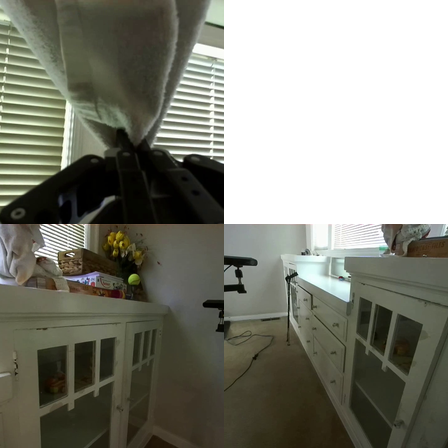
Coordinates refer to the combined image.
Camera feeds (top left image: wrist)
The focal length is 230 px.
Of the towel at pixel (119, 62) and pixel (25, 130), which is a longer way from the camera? I think pixel (25, 130).
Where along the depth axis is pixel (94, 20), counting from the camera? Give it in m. The depth is 0.134 m.
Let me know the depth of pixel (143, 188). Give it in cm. Around 9.3 cm.
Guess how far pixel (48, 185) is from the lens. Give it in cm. The depth is 9.8 cm.
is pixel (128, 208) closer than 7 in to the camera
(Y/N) Y
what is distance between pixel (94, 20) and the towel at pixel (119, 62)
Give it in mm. The distance is about 29 mm.
